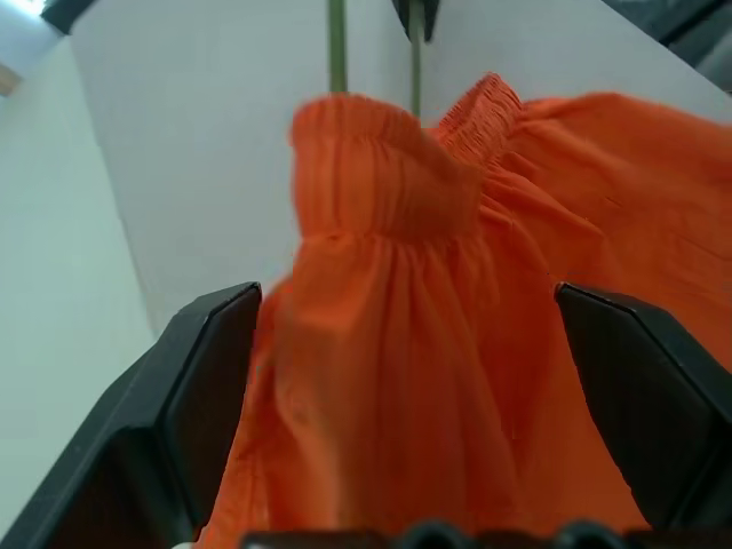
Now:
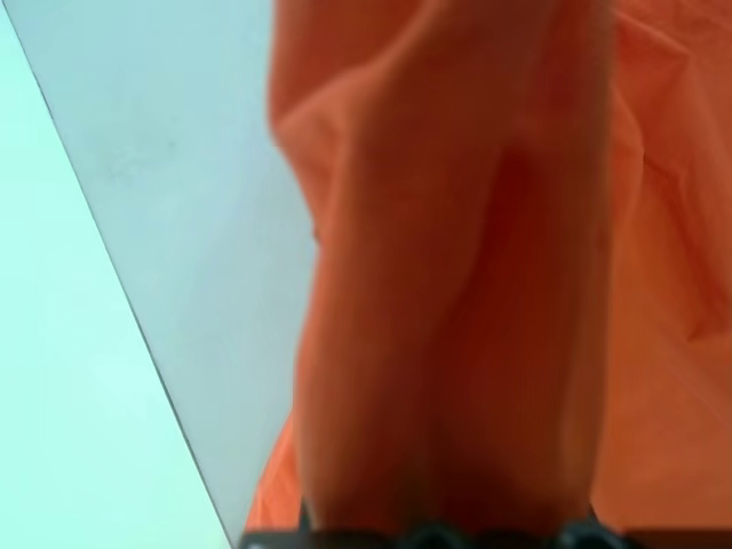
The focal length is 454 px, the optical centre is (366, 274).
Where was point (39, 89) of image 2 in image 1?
[118, 210]
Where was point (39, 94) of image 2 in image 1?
[117, 213]
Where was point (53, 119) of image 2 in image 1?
[125, 234]
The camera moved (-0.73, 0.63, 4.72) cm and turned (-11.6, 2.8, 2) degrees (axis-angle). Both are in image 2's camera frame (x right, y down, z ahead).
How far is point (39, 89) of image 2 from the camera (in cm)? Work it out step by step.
In image 1: (118, 210)
Lens distortion: small
Corrected for the turn = (118, 210) rotated by (11.6, -2.8, -2) degrees = (71, 119)
Parallax in x = 71 − 39 = 32 px
Pixels from centre = 71 − 366 = -295 px
Depth = (focal length × move right − pixels from centre × move ahead) / parallax = (454 × (-0.73) − (-295) × 4.72) / 32 = (-331.42 − (-1392.4)) / 32 = 1060.98 / 32 = 33.2 cm
